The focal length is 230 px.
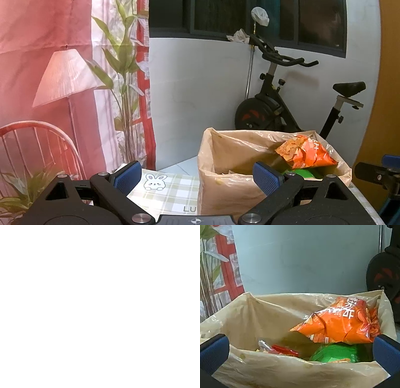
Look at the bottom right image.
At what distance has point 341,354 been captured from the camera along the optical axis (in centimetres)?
33.0

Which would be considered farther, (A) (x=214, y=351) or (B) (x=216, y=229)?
(B) (x=216, y=229)

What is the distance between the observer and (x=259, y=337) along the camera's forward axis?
503mm

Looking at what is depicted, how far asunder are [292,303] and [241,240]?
0.841 m

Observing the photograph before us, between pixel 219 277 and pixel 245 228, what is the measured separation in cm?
42.9

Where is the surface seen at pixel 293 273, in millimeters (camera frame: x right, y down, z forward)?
(-42, -199, 1367)

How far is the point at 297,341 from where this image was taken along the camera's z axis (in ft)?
1.570

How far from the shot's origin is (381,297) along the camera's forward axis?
1.214 feet

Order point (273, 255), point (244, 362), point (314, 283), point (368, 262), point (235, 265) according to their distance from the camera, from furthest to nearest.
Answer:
point (368, 262) > point (314, 283) > point (273, 255) > point (235, 265) > point (244, 362)

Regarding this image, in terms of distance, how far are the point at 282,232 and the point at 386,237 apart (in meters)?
0.807

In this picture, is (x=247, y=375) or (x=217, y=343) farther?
(x=247, y=375)

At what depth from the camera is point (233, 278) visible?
0.915m

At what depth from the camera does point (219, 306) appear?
0.859 metres

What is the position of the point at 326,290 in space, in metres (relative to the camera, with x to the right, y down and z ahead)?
(0.180, -0.104, 1.514)

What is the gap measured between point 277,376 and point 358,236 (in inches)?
55.41

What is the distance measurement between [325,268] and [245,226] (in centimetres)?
58.6

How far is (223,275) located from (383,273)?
3.252 ft

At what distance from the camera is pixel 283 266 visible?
4.352 ft

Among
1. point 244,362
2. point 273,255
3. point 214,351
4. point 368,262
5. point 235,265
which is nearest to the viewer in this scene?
point 214,351

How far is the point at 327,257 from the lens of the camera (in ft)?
4.704

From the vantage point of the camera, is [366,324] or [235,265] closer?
[366,324]

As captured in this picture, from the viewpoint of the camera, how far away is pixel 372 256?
158.5 centimetres

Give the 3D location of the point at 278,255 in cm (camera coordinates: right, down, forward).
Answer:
(-12.5, -29.4, 129.0)
